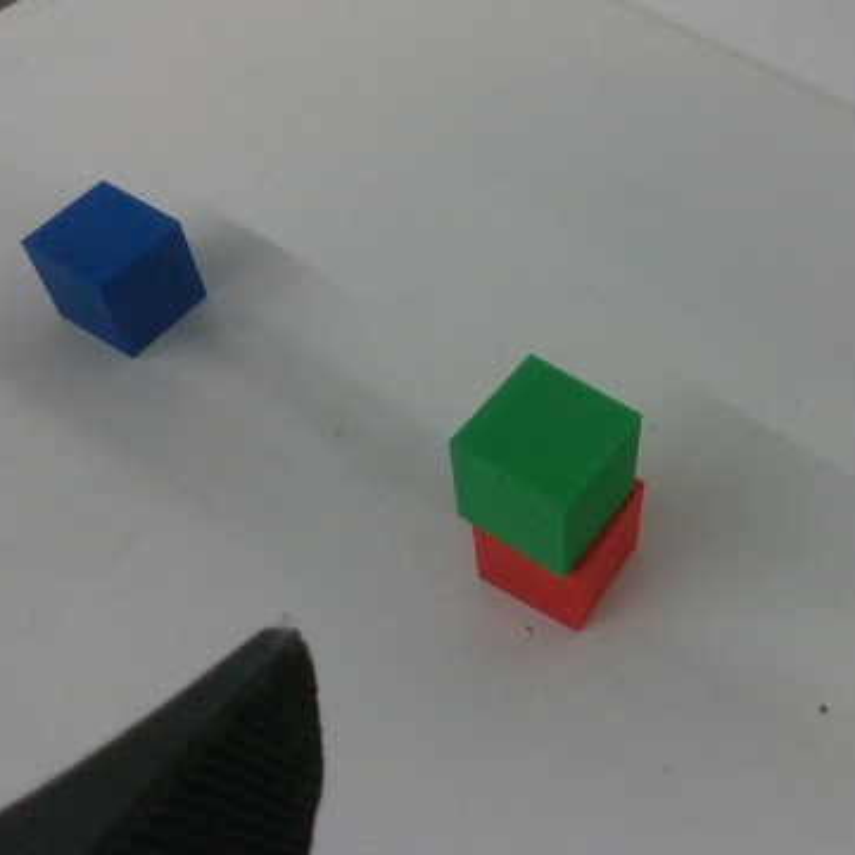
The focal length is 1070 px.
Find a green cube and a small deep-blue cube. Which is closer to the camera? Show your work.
Green cube: pixel (547, 442), depth ≈ 37.6 cm
Small deep-blue cube: pixel (108, 252), depth ≈ 48.2 cm
Compare the depths: 37.6 < 48.2
Answer: green cube
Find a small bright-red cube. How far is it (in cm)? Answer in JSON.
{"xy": [564, 594], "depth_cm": 42.5}
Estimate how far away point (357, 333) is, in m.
0.529
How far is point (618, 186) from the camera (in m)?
0.595
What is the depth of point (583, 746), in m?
0.422
